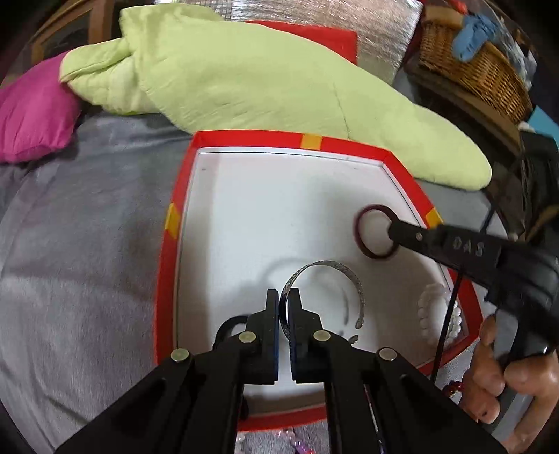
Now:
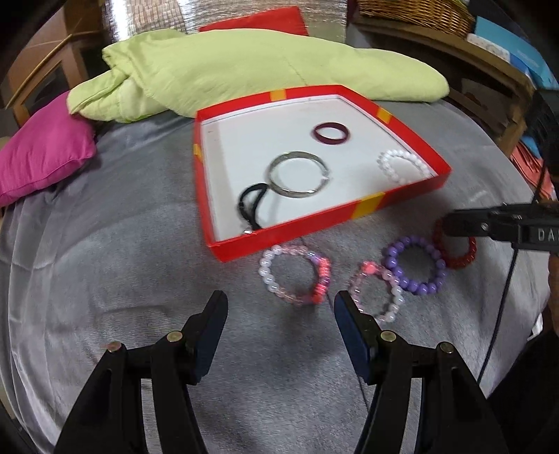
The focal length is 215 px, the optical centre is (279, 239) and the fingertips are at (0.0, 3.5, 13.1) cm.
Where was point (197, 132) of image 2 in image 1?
[187, 166]
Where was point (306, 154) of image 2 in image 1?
[343, 267]
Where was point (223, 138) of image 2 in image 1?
[218, 189]
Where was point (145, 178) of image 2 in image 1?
[104, 217]
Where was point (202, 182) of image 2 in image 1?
[167, 276]
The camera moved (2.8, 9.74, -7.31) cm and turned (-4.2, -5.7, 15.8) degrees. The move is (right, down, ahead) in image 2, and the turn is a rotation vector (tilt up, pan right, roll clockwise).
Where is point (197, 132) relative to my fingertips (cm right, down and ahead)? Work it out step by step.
In image 1: (187, 166)
Lens distortion: too large to triangulate
Estimated depth ~ 25.7 cm
Right of the camera ~ -11.3 cm
Down from the camera ~ -15.0 cm
From the fingertips = (right, down, depth) - fingertips = (-11.3, -15.0, 25.7) - (0.0, 3.5, 13.1) = (-11.3, -18.5, 12.6) cm
Between the fingers? no
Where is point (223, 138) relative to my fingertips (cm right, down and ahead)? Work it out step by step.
In image 1: (218, 189)
Lens distortion: too large to triangulate
Estimated depth ~ 27.3 cm
Right of the camera ~ -7.9 cm
Down from the camera ~ -14.3 cm
From the fingertips = (right, down, depth) - fingertips = (-7.9, -14.3, 27.3) - (0.0, 3.5, 13.1) = (-7.9, -17.8, 14.2) cm
Between the fingers? no
